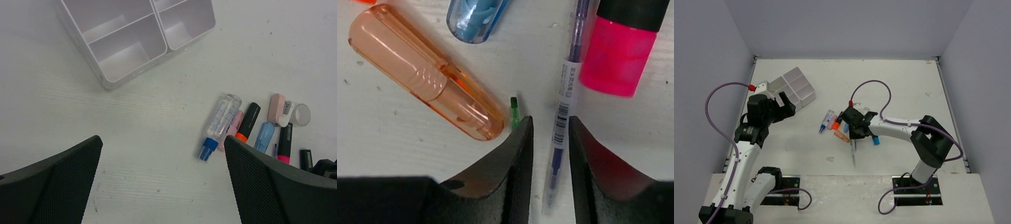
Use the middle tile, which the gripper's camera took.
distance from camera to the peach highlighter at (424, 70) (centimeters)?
about 14.9 centimeters
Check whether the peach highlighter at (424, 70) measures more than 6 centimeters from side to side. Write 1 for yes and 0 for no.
0
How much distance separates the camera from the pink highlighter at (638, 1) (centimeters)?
about 12.7 centimeters
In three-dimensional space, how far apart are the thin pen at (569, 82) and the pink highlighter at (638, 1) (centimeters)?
about 4.9 centimeters
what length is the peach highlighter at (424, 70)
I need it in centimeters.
about 8.5 centimeters
